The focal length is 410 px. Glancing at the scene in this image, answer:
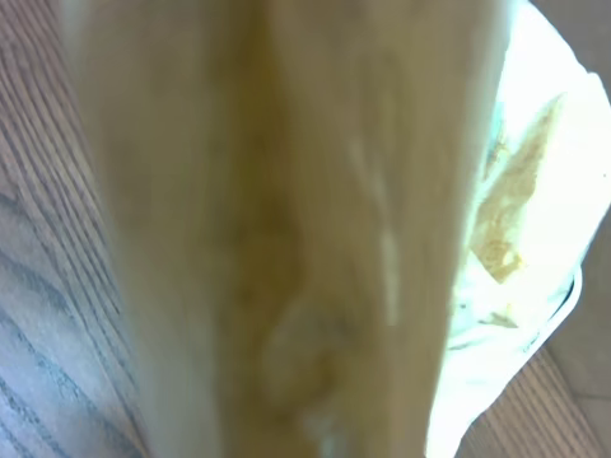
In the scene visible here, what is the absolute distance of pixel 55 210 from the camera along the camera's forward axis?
8.29 inches

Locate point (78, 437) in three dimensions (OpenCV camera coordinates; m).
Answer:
(-0.100, 0.092, 0.190)

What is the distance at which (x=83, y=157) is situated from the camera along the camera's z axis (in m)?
0.221

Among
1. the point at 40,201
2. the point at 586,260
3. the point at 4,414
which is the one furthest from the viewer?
the point at 586,260

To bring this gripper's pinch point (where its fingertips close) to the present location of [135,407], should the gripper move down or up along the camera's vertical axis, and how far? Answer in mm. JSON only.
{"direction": "down", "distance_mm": 49}

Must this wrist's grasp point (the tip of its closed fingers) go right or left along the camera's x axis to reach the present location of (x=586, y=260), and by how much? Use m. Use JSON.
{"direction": "right", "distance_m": 0.168}

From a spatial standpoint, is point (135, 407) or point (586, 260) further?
point (586, 260)

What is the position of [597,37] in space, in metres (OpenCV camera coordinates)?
(0.148, -0.097, 0.195)

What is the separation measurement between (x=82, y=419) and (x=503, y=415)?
0.240 meters

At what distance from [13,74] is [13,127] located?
30 mm

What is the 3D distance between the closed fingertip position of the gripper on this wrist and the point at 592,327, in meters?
0.245

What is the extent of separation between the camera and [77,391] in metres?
0.194

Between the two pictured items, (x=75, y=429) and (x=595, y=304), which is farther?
(x=595, y=304)

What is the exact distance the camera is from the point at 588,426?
0.909ft

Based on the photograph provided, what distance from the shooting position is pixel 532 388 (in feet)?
0.884

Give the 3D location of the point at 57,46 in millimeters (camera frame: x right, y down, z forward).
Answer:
(-132, -98, 231)

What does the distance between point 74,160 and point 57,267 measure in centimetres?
5.5

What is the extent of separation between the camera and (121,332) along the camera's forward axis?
206 millimetres

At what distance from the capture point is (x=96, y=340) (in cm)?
20.2

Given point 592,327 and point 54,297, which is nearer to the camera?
point 54,297

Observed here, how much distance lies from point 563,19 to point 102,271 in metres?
0.270

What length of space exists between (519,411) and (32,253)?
11.70 inches

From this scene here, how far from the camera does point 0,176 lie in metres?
0.207

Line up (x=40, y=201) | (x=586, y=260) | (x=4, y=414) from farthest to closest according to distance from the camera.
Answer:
(x=586, y=260) > (x=40, y=201) > (x=4, y=414)

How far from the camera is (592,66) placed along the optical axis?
202 mm

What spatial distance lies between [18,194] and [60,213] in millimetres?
20

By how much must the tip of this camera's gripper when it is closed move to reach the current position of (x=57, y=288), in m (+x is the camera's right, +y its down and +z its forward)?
(-0.123, -0.007, 0.108)
